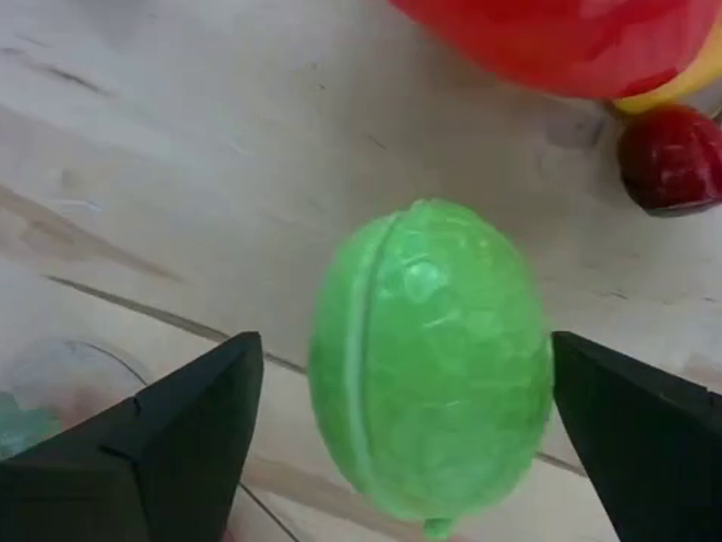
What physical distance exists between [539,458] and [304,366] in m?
0.069

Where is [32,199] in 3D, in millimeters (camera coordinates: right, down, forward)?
(-88, -19, 132)

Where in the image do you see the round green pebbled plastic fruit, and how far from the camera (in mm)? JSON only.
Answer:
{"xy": [430, 366], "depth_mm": 84}

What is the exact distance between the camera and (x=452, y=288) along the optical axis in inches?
3.28

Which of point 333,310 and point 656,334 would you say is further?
point 656,334

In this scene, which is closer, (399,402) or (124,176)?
(399,402)

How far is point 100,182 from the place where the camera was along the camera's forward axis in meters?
0.128

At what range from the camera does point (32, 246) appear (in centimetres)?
13.6

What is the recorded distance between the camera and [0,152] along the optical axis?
129 millimetres

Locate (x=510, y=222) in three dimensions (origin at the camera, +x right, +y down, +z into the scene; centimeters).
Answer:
(3.5, -1.2, 11.5)

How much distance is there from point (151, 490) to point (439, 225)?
0.059 meters

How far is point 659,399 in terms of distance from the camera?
0.073 metres

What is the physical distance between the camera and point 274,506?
0.498ft

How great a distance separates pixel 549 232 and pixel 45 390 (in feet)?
0.499

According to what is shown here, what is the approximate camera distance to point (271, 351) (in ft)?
0.443

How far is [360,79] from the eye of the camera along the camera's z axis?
0.111 m

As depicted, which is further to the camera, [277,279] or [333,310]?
[277,279]

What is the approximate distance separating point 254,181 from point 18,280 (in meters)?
0.078
